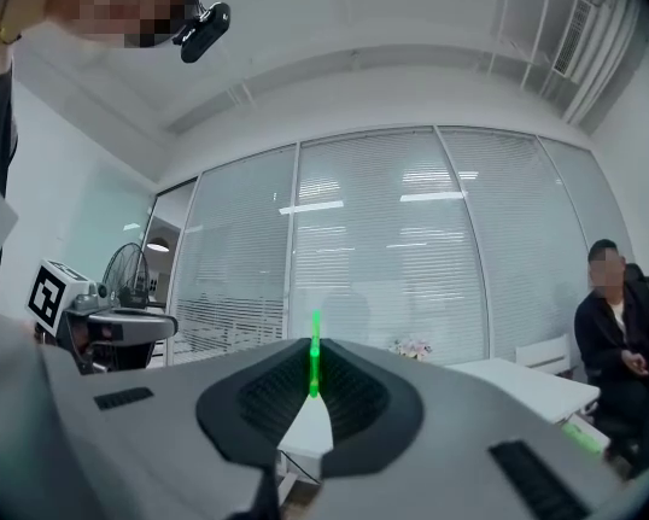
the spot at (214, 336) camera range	104.3cm
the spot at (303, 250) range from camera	106.8cm
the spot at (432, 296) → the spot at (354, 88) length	191.0cm
